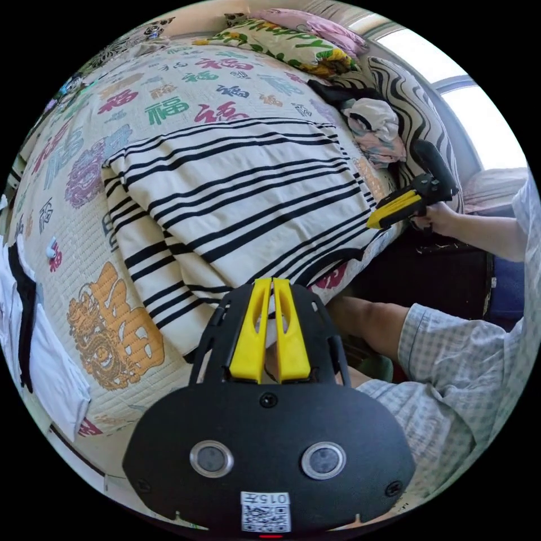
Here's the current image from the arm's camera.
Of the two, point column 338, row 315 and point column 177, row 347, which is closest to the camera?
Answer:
point column 177, row 347
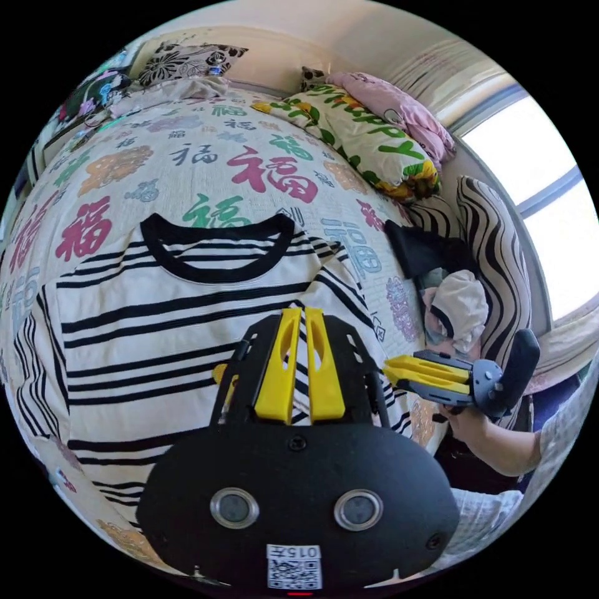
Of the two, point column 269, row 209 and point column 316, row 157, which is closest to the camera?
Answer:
point column 269, row 209
